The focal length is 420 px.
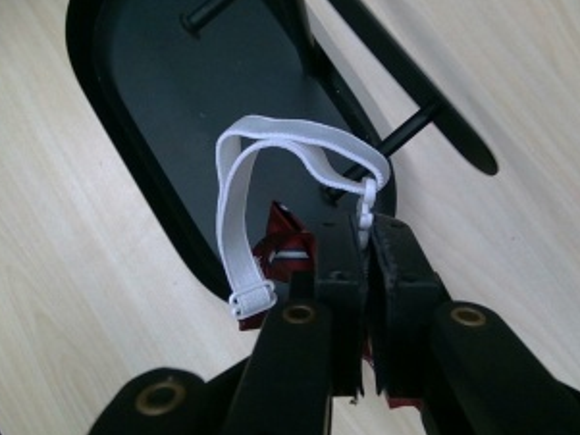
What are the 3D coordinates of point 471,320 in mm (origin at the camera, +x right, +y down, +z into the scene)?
(31, 18, 69)

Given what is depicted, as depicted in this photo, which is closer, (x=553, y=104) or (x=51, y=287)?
(x=553, y=104)

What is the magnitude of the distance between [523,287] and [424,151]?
0.387ft

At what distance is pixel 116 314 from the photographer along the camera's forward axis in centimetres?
31.7

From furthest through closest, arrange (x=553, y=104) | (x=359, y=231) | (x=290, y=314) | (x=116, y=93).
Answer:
(x=116, y=93)
(x=553, y=104)
(x=359, y=231)
(x=290, y=314)

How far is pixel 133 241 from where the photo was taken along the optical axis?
319mm

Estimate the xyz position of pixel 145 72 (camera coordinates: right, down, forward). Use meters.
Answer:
(-0.109, -0.110, 0.322)

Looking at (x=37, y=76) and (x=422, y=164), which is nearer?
(x=422, y=164)

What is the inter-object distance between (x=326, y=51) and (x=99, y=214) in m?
0.210

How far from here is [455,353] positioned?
0.060 m

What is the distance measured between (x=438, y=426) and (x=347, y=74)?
27.7 cm

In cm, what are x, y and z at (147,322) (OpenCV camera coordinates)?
(-10.4, 7.7, 31.4)

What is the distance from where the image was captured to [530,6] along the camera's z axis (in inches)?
11.44

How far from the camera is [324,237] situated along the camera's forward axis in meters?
0.095

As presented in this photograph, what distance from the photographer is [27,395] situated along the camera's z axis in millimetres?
321

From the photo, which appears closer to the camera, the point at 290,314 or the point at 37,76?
the point at 290,314

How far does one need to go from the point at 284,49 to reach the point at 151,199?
0.487 ft

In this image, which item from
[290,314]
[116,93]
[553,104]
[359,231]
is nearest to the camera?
[290,314]

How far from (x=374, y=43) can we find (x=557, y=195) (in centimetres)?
22.9

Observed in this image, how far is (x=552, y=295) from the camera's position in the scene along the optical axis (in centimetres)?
27.8

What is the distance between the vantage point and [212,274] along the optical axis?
12.12 inches

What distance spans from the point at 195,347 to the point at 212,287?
4.6 centimetres

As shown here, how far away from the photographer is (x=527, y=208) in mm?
284
